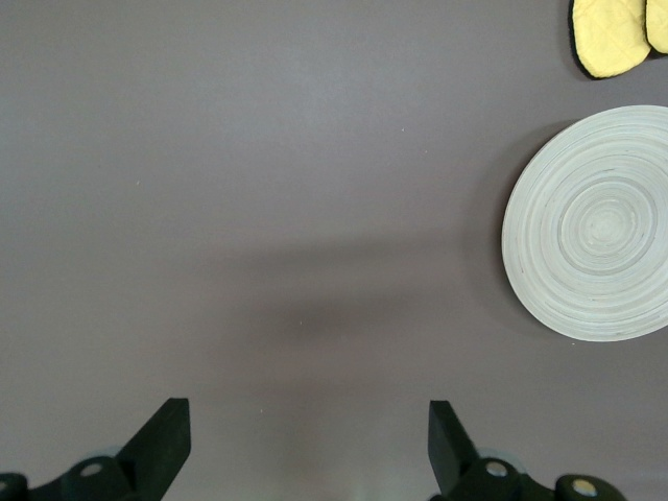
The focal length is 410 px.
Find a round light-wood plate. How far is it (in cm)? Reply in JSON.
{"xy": [589, 224], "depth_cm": 51.9}
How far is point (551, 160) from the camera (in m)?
0.491
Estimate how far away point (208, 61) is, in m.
0.485
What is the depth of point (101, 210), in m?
0.524
